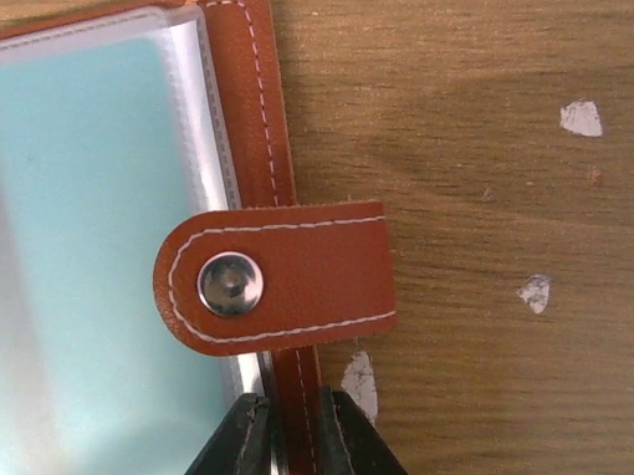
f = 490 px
[request] I'd like the distance from the camera to the spot at pixel (601,92).
1. 0.8 in 2. 1.6 in 3. 3.4 in 4. 0.4 in
[reply] 3. 3.4 in
[request] Distance, the spot at pixel (494,274) to the spot at pixel (622,234)?
[reply] 0.9 in
[request] At what distance from the camera does the spot at pixel (249,126) appear?
1. 13.1 in 2. 6.6 in 3. 3.4 in 4. 1.7 in
[reply] 3. 3.4 in
[request] Could you check if the spot at pixel (494,274) is closer to the camera than 1.6 in?
1. No 2. Yes
[reply] 1. No
[request] What's the distance from my viewpoint to the spot at pixel (622,234)?
1. 3.4 in 2. 1.9 in
[reply] 1. 3.4 in
[request] What's the camera's distance to the spot at pixel (527,251)?
1. 2.2 in 2. 3.5 in 3. 5.7 in
[reply] 2. 3.5 in
[request] Checking: how far is the spot at pixel (307,1) from my camera right now?
1. 1.4 in 2. 2.2 in 3. 3.5 in 4. 5.5 in
[reply] 3. 3.5 in
